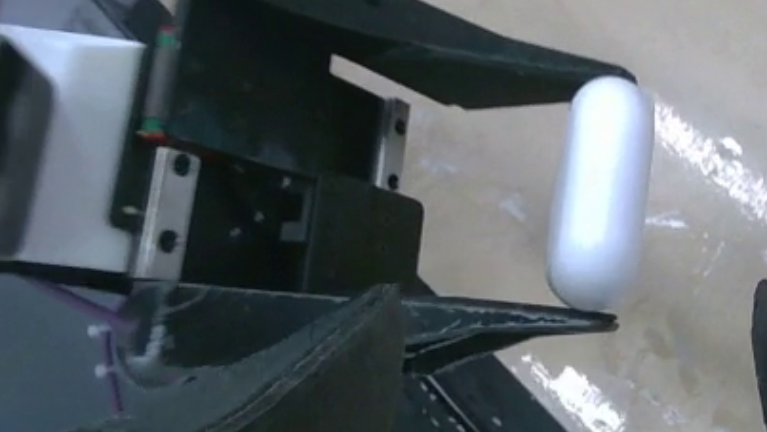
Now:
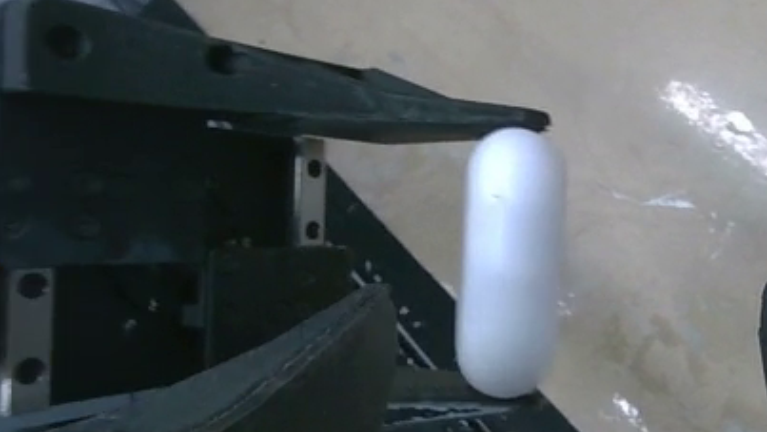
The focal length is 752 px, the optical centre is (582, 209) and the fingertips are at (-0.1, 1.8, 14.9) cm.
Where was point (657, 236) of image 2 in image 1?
[652, 254]
